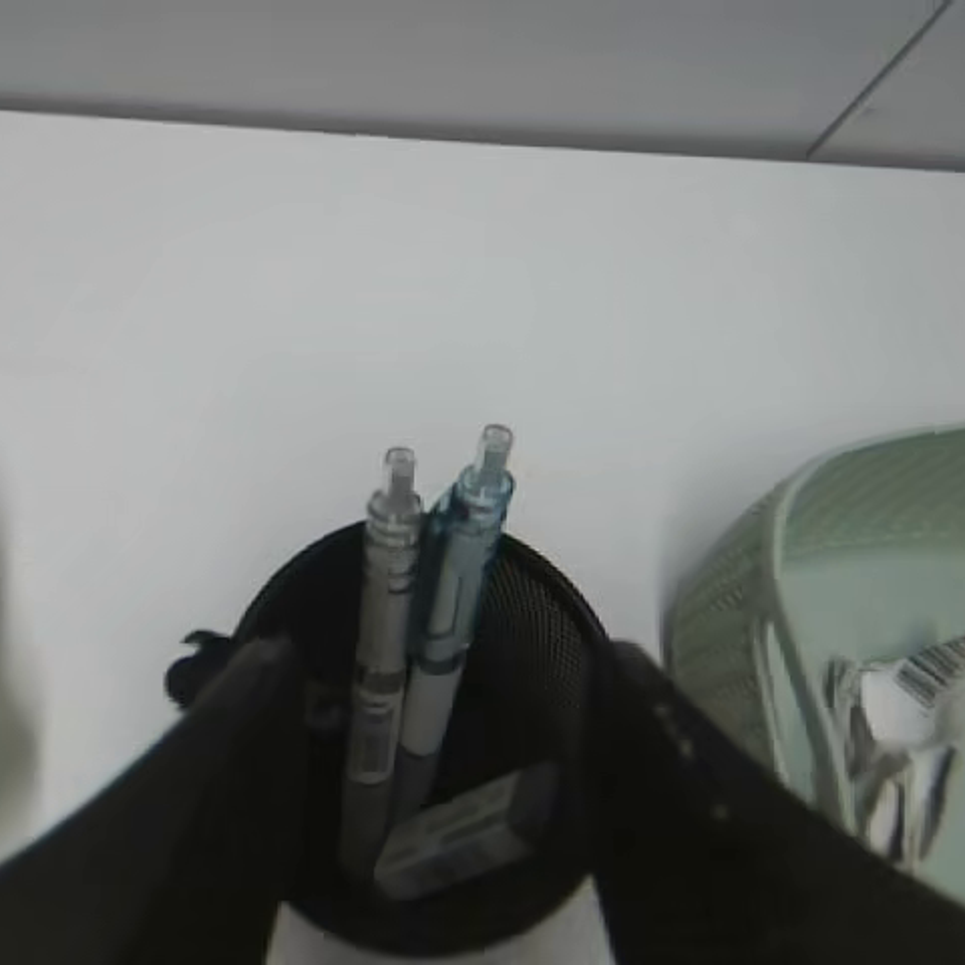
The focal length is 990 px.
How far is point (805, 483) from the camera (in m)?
0.245
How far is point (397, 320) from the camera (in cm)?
33.8
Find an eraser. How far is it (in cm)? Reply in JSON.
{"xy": [471, 831], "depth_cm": 20.3}
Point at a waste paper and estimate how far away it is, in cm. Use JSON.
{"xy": [903, 694], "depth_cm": 31.7}
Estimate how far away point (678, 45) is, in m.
0.330
